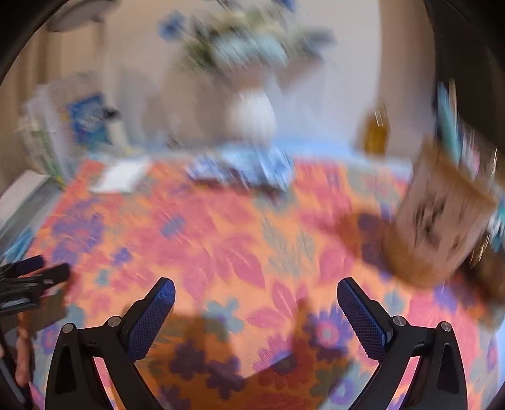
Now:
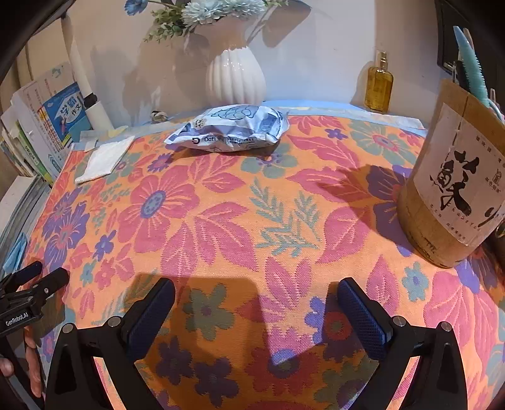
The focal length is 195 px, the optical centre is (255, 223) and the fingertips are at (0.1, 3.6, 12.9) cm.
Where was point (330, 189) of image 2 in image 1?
[326, 228]
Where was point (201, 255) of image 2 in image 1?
[218, 273]
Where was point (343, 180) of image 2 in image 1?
[338, 222]
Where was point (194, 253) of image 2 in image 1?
[212, 271]
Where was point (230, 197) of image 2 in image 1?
[243, 229]
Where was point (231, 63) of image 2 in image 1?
[248, 104]
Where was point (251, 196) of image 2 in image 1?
[260, 230]
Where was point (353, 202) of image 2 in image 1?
[344, 239]
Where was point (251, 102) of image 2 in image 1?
[263, 142]
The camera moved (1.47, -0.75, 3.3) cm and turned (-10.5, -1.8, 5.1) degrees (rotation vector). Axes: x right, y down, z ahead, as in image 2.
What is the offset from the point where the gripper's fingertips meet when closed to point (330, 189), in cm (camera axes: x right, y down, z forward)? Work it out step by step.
Same point in image 1: (326, 228)
Lens distortion: small
With the camera's turn undone = (326, 228) rotated by (10.5, 1.8, -5.1) degrees = (333, 185)
Disparity in y = 185 − 189 = -4 px, too small to triangulate
Depth ≈ 15.9 cm
Right of the camera ≈ 6.6 cm
Down from the camera ≈ -3.0 cm
From the fingertips = (right, down, depth) − fingertips = (6.6, -3.0, 15.9) − (0.1, 3.6, 12.9) = (6.5, -6.6, 3.0) cm
Would closing now pinch that exact spot? no
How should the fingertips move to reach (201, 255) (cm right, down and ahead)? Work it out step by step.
Same point in image 1: (218, 273)
Lens distortion: small
With the camera's turn undone = (218, 273) rotated by (10.5, 1.8, -5.1) degrees = (228, 239)
Disparity in x = 228 − 201 = 27 px
Pixels from centre = 228 − 255 = -27 px
Depth = (focal length × move right − pixels from centre × move ahead) ÷ disparity = (195 × 1.47 − (-27) × 3.3) ÷ 27 = (286.65 − (-89.1)) ÷ 27 = 375.75 ÷ 27 = 13.9 cm
Right of the camera = (x − centre x) × depth ÷ focal length = (201 − 255) × 13.9 ÷ 195 = -3.8 cm
Down from the camera = (y − centre y) × depth ÷ focal length = (255 − 223) × 13.9 ÷ 195 = 2.3 cm
From the fingertips = (right, down, depth) − fingertips = (-3.8, 2.3, 13.9) − (0.1, 3.6, 12.9) = (-3.9, -1.3, 1.0) cm
Would closing now pinch that exact spot? maybe
